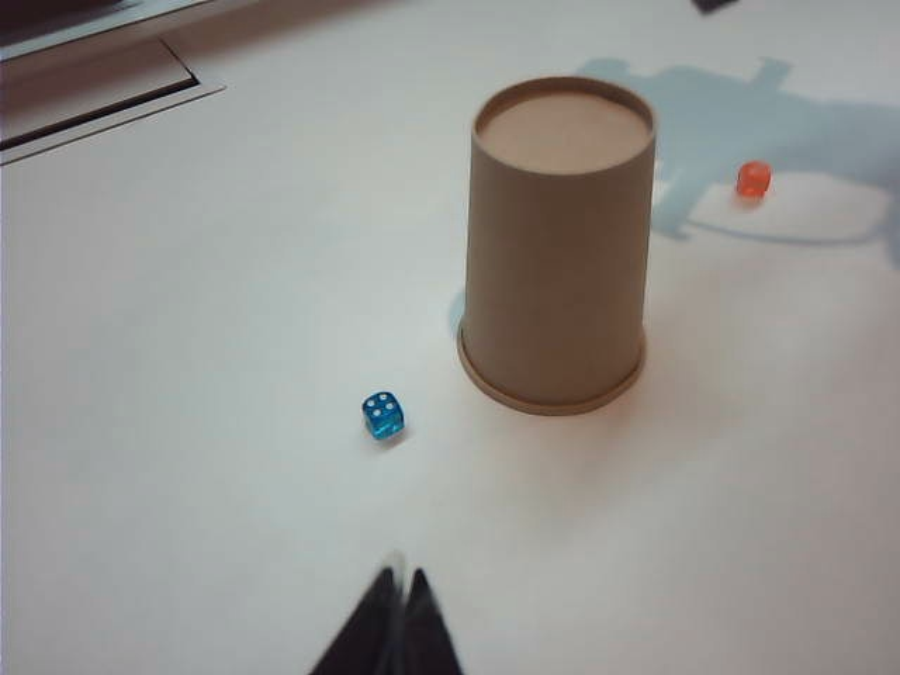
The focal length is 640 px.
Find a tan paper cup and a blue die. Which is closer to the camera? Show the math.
Tan paper cup: at (560, 186), depth ≈ 17.0 cm
Blue die: at (383, 411), depth ≈ 21.9 cm
Depths: 17.0 < 21.9
Answer: tan paper cup
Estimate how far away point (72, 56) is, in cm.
45.5
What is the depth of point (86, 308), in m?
0.281
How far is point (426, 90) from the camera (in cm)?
39.2
